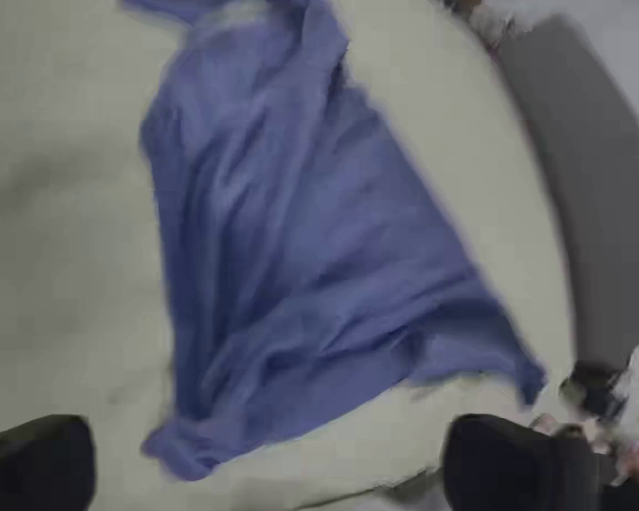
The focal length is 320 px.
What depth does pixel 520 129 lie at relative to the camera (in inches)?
43.10

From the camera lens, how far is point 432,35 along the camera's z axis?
751 mm

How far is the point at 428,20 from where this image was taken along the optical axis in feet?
2.690

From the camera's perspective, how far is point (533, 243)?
0.759 m

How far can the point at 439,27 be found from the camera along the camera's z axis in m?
0.876
